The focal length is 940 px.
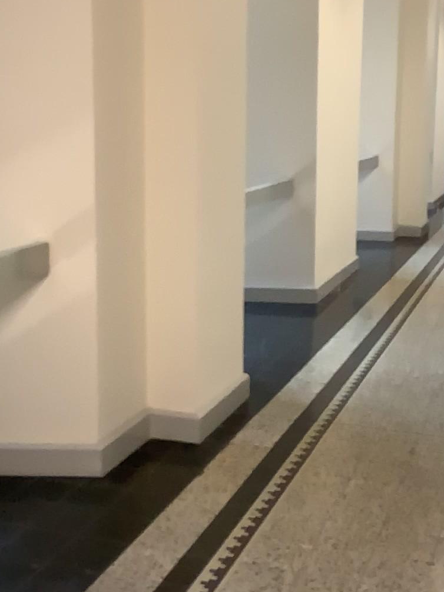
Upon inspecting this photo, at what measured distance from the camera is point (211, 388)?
4532 millimetres

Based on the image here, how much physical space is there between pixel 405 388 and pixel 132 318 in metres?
1.67

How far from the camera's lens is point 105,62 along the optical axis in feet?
12.1

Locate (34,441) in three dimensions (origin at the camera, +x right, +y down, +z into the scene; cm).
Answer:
(-76, 59, 387)

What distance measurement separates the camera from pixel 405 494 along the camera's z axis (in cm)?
366

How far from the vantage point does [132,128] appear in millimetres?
3896

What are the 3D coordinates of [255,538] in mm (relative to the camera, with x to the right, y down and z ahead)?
(119, 847, 3325)

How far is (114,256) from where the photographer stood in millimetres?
3841

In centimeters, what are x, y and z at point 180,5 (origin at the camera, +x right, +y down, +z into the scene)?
(-18, -126, 401)

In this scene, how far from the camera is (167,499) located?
3.66 m

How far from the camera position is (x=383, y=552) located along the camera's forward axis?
3.21 m

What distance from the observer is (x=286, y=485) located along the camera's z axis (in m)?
3.77

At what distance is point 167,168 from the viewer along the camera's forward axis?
162 inches
